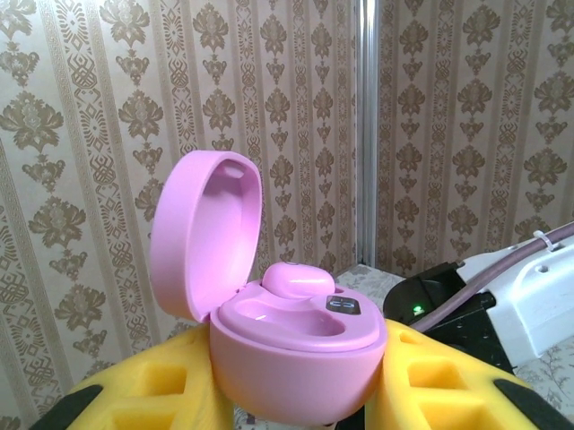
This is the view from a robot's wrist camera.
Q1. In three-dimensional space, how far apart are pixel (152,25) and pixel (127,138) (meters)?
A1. Around 0.175 meters, point to point.

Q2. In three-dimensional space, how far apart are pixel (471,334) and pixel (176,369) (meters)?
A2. Around 0.200 meters, point to point.

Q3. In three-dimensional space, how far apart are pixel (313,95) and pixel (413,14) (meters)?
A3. Around 0.283 meters, point to point.

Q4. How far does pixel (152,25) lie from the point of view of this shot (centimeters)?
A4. The depth is 52.4 centimeters.

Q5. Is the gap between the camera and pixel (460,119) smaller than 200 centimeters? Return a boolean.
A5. True

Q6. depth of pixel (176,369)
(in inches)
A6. Close to 2.7 inches.

